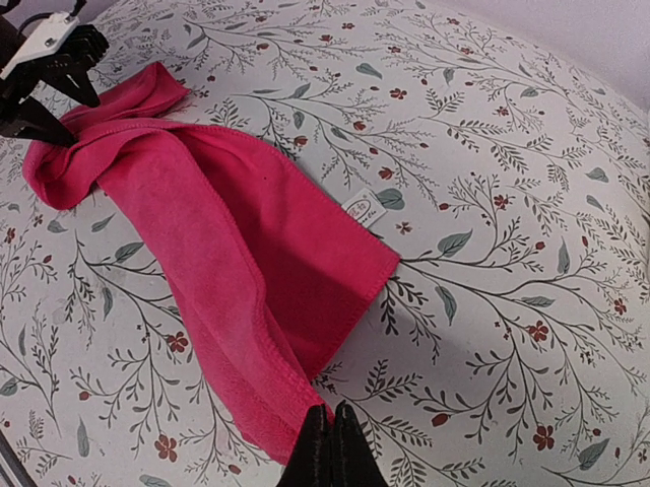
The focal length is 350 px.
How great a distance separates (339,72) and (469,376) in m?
0.299

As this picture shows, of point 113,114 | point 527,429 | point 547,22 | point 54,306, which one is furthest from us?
point 547,22

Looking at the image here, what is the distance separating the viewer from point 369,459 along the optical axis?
0.064m

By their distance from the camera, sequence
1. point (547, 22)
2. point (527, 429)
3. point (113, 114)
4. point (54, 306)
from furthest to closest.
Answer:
point (547, 22)
point (113, 114)
point (54, 306)
point (527, 429)

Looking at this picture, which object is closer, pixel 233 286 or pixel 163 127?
pixel 233 286

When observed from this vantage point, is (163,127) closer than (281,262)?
No

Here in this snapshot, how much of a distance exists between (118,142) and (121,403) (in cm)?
20.9

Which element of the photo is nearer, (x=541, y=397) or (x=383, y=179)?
(x=541, y=397)

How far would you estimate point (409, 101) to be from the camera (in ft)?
0.993

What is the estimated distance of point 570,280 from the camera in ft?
0.726

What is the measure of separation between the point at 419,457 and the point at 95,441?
22.1 centimetres

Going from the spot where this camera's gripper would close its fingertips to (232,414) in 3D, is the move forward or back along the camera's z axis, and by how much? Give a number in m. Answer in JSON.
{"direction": "forward", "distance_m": 0.091}

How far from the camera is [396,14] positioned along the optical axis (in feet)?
1.253

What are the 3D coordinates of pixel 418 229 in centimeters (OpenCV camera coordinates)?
(6.6, -0.8, 24.4)

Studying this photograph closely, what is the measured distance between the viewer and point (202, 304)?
0.189m

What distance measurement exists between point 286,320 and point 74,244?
8.09 inches

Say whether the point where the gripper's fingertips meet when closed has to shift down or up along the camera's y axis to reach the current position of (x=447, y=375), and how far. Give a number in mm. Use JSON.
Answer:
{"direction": "down", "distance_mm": 33}

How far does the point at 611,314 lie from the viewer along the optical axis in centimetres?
20.7

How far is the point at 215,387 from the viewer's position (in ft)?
0.616

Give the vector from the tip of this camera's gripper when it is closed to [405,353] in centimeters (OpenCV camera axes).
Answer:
(4.8, 1.9, 11.3)

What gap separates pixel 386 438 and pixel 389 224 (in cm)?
14.6

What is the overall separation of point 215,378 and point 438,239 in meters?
0.176

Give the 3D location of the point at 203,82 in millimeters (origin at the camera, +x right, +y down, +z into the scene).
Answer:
(-132, -170, 329)

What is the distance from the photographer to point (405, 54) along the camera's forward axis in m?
0.339

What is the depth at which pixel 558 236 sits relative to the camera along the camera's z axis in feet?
0.780

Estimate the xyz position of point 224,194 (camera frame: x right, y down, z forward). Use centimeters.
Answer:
(-7.6, -3.5, 24.9)

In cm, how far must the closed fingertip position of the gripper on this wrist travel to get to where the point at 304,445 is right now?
2.5
